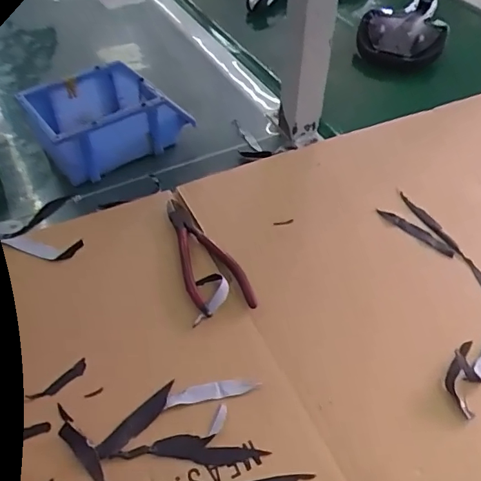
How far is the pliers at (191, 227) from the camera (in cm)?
50.0
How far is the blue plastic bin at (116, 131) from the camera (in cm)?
63.3
